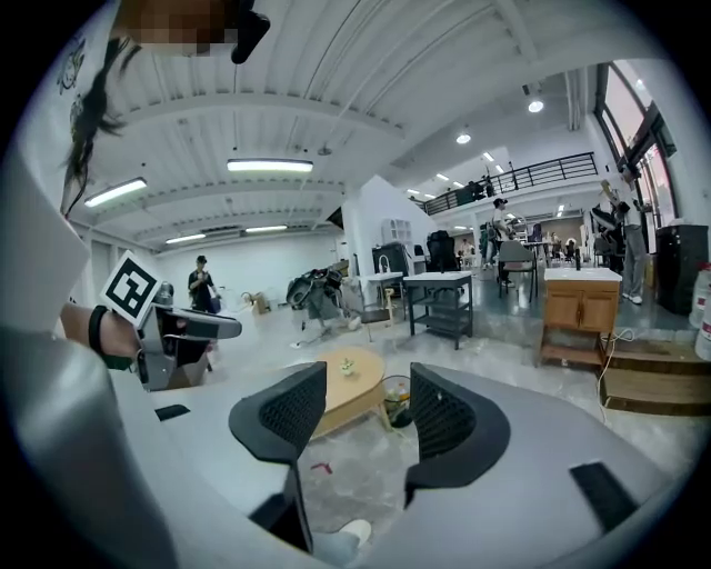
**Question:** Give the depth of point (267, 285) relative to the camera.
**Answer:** approximately 5.22 metres

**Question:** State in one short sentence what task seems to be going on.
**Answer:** Someone seems to be using hand-held grippers near a low table, perhaps to record a demonstration.

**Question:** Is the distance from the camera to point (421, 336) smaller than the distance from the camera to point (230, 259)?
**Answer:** yes

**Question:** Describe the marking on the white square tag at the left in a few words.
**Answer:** Black-and-white square fiducial pattern

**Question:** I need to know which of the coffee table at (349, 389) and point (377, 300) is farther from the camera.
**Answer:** point (377, 300)

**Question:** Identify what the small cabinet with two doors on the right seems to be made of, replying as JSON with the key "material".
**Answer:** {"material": "wood"}

